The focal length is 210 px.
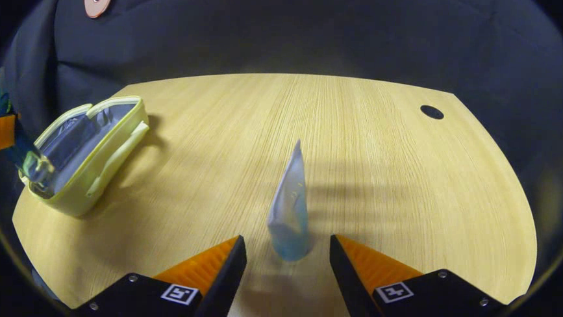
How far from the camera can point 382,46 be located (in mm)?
369

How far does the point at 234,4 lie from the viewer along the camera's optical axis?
13.11 inches

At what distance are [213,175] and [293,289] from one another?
196 mm

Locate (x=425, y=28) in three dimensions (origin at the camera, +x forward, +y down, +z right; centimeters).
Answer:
(28.8, -32.1, 32.0)

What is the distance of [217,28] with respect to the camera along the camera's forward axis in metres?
0.396

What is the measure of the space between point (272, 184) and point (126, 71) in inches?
27.96

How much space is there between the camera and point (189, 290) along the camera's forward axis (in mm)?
71

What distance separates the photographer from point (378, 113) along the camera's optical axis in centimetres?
36.4

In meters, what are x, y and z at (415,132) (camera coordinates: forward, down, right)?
(0.321, -0.052, 0.243)

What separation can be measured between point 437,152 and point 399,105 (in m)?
0.155

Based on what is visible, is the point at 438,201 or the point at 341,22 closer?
the point at 438,201

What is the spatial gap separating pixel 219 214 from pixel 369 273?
188 millimetres

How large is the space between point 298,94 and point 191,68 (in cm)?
34.7

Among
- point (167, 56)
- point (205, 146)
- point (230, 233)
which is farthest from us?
point (167, 56)

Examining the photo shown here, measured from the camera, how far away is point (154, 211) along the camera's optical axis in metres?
0.234

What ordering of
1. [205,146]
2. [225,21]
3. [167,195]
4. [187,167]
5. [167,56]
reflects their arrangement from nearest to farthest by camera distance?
[167,195] < [187,167] < [205,146] < [225,21] < [167,56]

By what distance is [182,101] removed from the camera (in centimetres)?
44.6

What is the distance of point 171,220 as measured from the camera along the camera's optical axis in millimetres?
226

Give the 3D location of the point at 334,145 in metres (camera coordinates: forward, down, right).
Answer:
(0.310, -0.023, 0.081)

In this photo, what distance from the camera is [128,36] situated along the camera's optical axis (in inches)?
15.49

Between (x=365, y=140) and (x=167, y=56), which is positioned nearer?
(x=365, y=140)

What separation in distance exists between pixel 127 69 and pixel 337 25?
0.682 meters

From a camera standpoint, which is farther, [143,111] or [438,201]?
[143,111]
